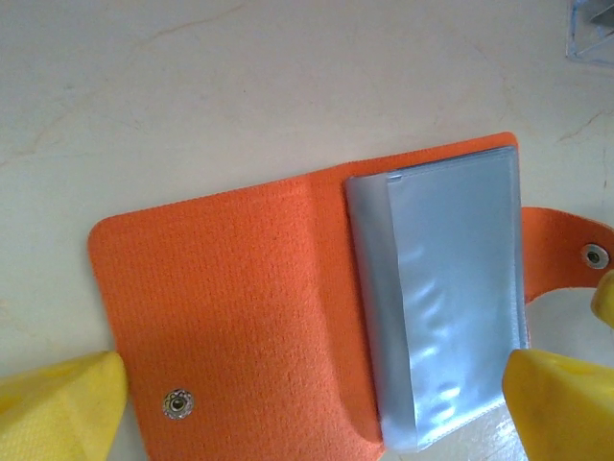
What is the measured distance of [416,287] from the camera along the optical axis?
0.398 ft

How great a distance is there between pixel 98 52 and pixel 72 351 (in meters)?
0.07

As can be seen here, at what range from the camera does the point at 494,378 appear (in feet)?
0.46

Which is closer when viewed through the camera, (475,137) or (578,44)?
(475,137)

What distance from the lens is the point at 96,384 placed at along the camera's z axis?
0.273 feet

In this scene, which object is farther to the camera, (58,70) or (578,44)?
(578,44)

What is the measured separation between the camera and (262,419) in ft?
0.36

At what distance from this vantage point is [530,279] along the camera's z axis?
0.15 meters

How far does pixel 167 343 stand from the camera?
0.10 metres

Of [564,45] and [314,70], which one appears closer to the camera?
[314,70]

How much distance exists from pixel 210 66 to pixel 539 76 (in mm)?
138

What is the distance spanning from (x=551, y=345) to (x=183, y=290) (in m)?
0.18

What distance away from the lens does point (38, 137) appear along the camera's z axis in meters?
0.09

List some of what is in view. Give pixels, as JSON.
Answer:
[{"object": "clear tray", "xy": [595, 30]}]

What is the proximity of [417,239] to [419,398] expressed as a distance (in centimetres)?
5.4

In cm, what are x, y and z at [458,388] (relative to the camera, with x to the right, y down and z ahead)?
(5.3, 5.6, 13.2)

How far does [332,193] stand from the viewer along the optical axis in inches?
4.56

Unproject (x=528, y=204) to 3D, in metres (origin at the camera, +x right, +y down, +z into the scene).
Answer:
(0.096, -0.011, 0.162)
